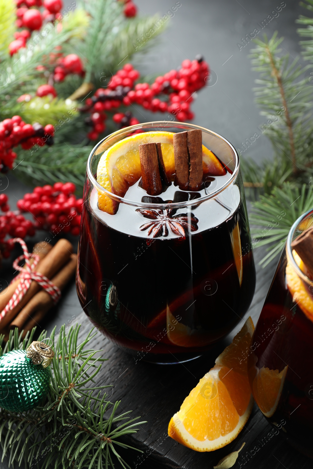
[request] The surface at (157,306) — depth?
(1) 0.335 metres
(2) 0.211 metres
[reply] 1
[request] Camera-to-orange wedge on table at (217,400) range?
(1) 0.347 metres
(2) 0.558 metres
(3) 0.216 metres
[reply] 1
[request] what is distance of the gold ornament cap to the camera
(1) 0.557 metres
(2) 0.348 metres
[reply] 2
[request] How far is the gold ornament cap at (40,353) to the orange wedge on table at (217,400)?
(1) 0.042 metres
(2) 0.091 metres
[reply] 2
